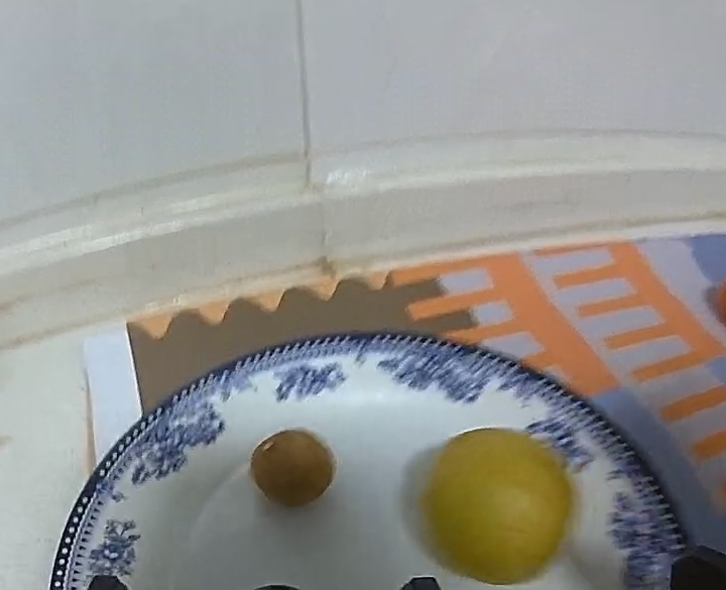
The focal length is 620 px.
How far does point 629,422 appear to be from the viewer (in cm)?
25.3

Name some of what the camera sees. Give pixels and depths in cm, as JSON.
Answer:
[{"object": "small brown round fruit", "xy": [290, 467], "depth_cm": 20.0}]

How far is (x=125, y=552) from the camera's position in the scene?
18.1cm

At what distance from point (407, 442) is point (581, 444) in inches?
2.72

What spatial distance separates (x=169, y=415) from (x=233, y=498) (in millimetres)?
45

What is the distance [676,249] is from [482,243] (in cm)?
13.9

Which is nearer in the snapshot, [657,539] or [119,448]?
[657,539]

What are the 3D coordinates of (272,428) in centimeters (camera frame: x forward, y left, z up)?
(23.3, 3.5, -5.1)

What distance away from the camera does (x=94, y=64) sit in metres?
0.246

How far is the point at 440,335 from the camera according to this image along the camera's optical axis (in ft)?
0.964

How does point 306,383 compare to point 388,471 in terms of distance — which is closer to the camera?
point 388,471

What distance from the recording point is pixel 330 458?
0.209m

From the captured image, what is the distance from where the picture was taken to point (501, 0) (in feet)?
0.989

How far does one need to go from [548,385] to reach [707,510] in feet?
0.284

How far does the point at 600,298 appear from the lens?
0.327m

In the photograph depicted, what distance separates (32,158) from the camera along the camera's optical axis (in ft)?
0.843

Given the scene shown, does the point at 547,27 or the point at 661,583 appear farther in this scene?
the point at 547,27

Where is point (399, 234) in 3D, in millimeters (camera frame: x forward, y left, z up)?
(344, -21, 34)
